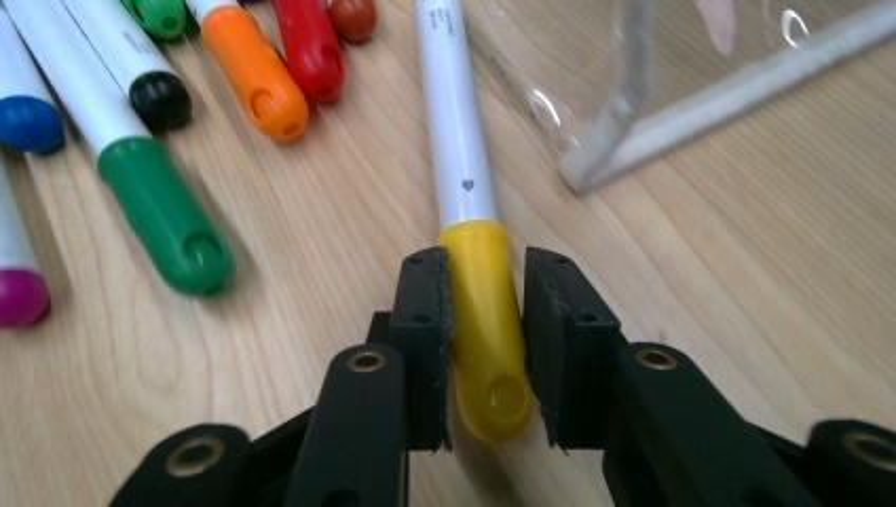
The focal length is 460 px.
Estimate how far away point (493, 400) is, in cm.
8.1
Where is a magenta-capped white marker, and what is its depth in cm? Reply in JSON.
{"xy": [24, 286], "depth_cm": 10.5}
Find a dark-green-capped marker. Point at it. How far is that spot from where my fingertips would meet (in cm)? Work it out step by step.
Where the fingertips would meet: at (483, 280), depth ≈ 11.2 cm
Dark-green-capped marker: at (184, 243), depth ≈ 10.4 cm
Forward = object depth - fingertip depth = 10.4 - 11.2 = -0.8 cm
Right of the fingertips ≈ -6.9 cm
Down from the fingertips ≈ -0.9 cm
Distance = √(forward² + right² + down²) = √((-0.8)² + (-6.9)² + (-0.9)²) = 7.0 cm
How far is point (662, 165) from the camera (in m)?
0.13
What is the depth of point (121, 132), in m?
0.12
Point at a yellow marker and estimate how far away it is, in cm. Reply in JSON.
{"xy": [493, 387], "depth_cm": 8.1}
